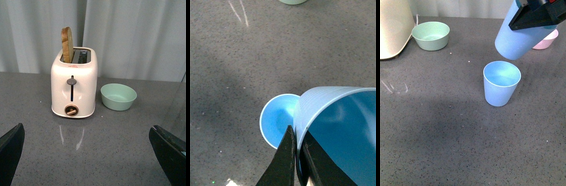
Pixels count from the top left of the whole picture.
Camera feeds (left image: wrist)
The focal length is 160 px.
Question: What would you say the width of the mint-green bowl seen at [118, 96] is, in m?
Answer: ~0.115 m

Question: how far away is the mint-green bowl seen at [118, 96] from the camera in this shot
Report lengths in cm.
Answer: ~58.1 cm

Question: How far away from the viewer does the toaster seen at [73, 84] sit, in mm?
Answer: ~381 mm

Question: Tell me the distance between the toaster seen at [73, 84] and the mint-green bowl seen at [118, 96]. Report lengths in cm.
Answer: ~26.4 cm

